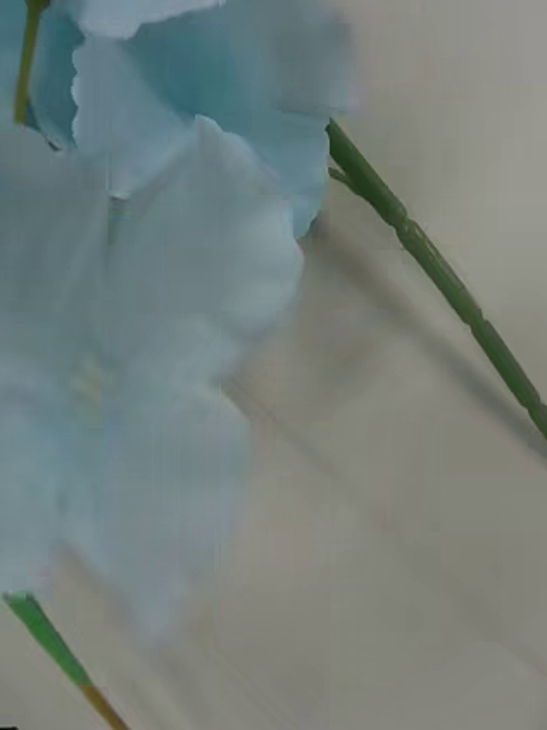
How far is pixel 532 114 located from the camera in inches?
7.27

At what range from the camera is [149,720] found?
0.520ft

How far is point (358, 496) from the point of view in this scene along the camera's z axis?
17.3 cm

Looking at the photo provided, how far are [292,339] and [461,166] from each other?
65 millimetres

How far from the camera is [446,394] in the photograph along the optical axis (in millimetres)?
179

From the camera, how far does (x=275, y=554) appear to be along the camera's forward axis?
0.547ft

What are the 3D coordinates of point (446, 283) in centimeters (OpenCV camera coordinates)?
(4.4, -2.1, 17.2)

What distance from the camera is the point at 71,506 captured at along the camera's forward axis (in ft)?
0.497

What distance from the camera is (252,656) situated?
6.52 inches

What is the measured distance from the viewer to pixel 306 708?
170 mm

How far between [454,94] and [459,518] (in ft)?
0.368

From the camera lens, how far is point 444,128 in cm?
17.7

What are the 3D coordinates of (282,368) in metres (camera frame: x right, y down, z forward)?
(0.002, 0.001, 0.166)

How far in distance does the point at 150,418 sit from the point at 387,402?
6.0 centimetres

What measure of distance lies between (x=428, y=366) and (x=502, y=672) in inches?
3.62

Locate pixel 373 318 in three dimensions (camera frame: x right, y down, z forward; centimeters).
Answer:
(2.6, -1.2, 17.3)

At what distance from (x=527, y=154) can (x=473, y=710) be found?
0.512 feet

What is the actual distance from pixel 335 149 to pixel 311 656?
128 millimetres
